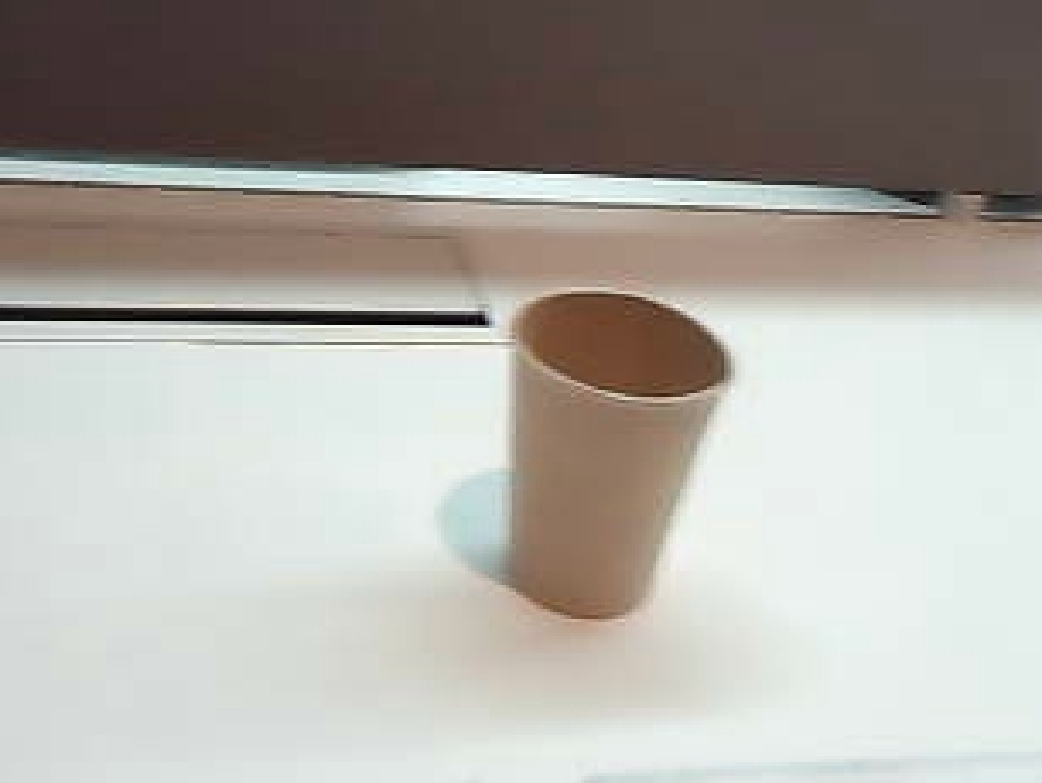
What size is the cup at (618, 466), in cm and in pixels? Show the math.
Physical span ≈ 10.6 cm
Edges: (614, 614), (623, 296)
Apparent span = √((623 - 614)² + (614 - 296)²) = 318 px
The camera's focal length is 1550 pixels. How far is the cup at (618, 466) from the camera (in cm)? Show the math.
Distance from the camera = focal length · physical span / apparent span = 1550 · 10.6 / 318 = 51.7 cm
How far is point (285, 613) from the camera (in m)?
0.494
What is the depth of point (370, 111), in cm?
76.6
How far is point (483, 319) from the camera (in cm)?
69.5
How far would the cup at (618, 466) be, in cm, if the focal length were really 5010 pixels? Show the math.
Distance from the camera = focal length · physical span / apparent span = 5010 · 10.6 / 318 = 167.0 cm
